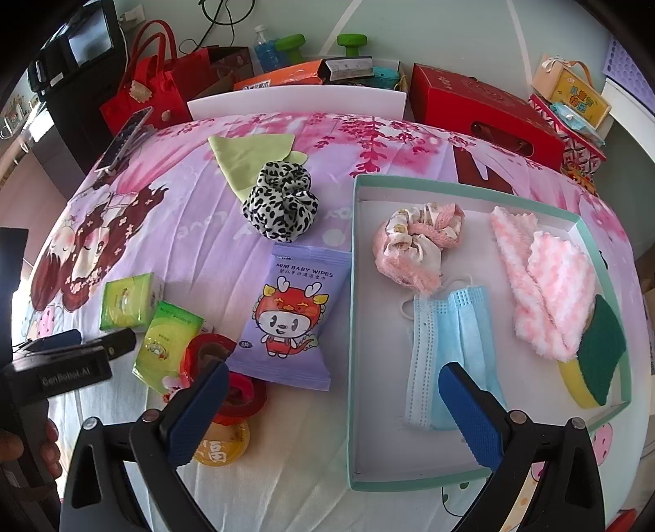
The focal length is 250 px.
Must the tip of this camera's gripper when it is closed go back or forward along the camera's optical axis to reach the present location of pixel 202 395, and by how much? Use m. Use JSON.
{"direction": "back", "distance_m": 0.050}

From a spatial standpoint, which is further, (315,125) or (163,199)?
(315,125)

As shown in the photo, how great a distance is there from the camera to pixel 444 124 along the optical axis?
350mm

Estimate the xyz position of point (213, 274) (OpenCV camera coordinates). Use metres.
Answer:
(-0.099, -0.012, 0.194)

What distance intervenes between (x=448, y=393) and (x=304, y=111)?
0.436 meters

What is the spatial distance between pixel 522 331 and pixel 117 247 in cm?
40.9

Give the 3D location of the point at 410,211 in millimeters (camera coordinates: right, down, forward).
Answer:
(62, -61, 184)

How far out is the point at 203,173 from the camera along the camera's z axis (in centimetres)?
25.8

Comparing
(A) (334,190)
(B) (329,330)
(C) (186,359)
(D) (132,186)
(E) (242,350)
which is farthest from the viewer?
(D) (132,186)

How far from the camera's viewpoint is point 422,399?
12.8 cm

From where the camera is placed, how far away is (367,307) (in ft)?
0.585

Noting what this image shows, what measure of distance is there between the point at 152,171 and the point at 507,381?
48.5 centimetres

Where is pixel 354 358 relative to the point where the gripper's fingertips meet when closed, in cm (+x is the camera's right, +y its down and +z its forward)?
(1.2, 0.5, 1.6)

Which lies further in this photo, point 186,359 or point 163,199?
point 163,199

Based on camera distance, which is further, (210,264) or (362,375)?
(210,264)

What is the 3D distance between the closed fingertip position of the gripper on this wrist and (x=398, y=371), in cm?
5.5

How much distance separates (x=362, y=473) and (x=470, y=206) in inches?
9.77

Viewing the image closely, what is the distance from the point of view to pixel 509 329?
16.4cm

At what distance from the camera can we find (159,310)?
0.517 ft

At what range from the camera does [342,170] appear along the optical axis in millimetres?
250

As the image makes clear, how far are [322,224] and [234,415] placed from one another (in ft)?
0.540

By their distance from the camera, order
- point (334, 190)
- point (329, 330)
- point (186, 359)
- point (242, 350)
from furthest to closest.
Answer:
point (334, 190), point (329, 330), point (242, 350), point (186, 359)

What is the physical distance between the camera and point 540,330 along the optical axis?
13.5cm

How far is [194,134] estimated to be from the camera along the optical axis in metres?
0.313

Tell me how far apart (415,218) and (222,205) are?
0.187 metres

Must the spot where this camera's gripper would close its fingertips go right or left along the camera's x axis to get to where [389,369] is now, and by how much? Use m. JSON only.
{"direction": "right", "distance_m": 0.037}

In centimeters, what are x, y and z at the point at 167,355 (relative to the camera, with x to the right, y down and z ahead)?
(-11.2, 4.6, 14.2)
